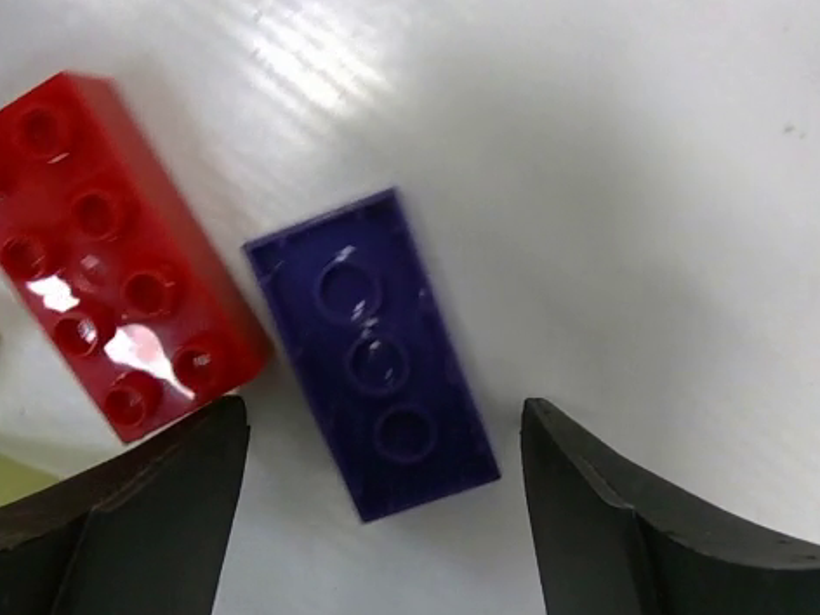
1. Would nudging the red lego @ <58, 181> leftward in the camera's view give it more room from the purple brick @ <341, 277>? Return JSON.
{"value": "yes"}
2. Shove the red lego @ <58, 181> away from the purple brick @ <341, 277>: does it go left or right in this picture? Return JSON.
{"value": "left"}
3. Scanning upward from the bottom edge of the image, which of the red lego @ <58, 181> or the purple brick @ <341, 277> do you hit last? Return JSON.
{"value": "the red lego"}
